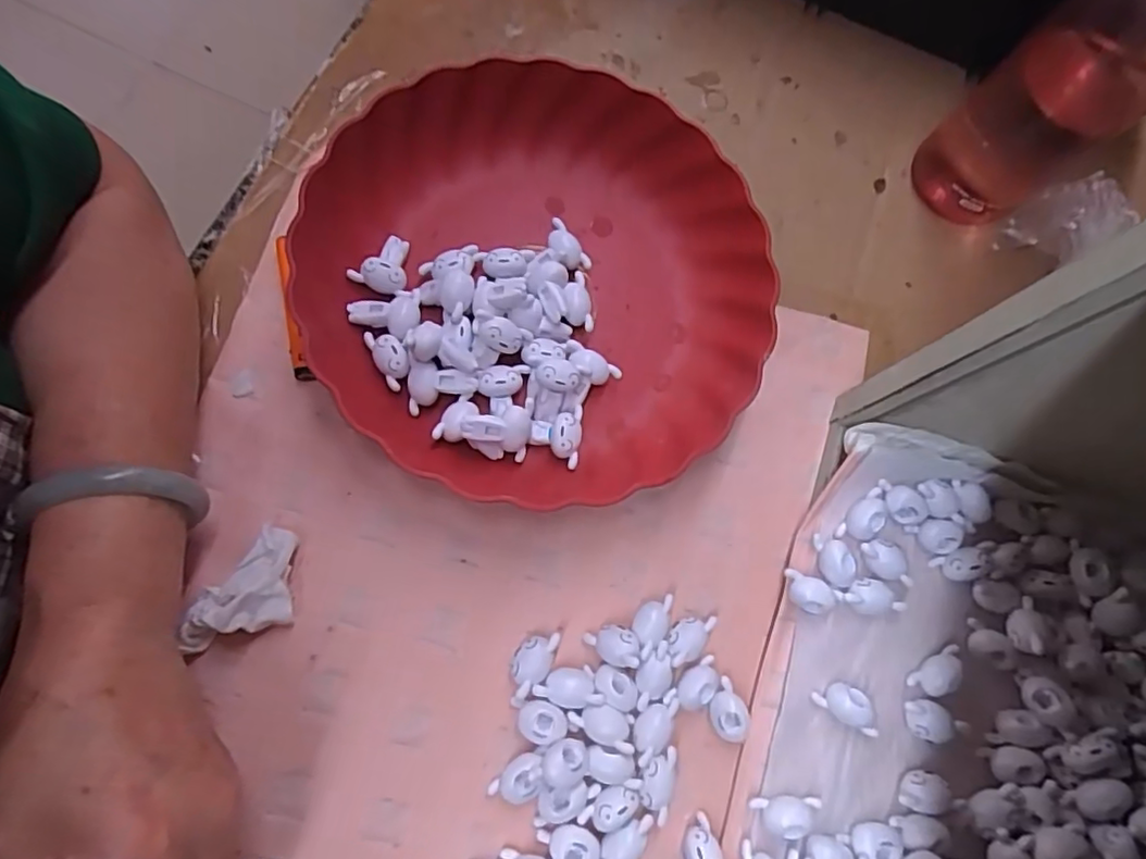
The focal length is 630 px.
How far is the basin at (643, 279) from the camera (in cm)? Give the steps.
Edge pixels: (288, 285), (777, 282)
True size: about 26.7 cm
Size in pixels = sqrt((777 - 288)^2 + (285 - 282)^2) = 489 px
Distance from the camera = focal length * true size / size in pixels = 630 * 26.7 / 489 = 34.4 cm
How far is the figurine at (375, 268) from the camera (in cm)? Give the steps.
Edge pixels: (346, 273), (405, 273)
True size: about 3.3 cm
Size in pixels = 405 - 346 = 59 px
Distance from the camera = focal length * true size / size in pixels = 630 * 3.3 / 59 = 35.2 cm
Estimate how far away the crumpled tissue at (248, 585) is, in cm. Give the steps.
Edge pixels: (298, 537), (184, 654)
True size: about 7.8 cm
Size in pixels = sqrt((298 - 184)^2 + (654 - 537)^2) = 163 px
Distance from the camera = focal length * true size / size in pixels = 630 * 7.8 / 163 = 30.1 cm
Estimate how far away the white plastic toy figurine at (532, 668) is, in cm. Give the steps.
Edge pixels: (540, 635), (516, 707)
True size: about 3.8 cm
Size in pixels = sqrt((540 - 516)^2 + (707 - 635)^2) = 76 px
Distance from the camera = focal length * true size / size in pixels = 630 * 3.8 / 76 = 31.5 cm
